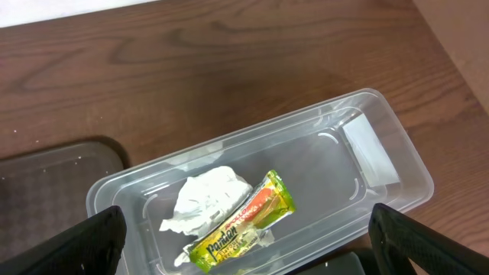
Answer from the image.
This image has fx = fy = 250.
In the photo, the snack wrapper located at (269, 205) is found to the right of the gripper.
The distance from the camera to the snack wrapper comes out to 281mm.
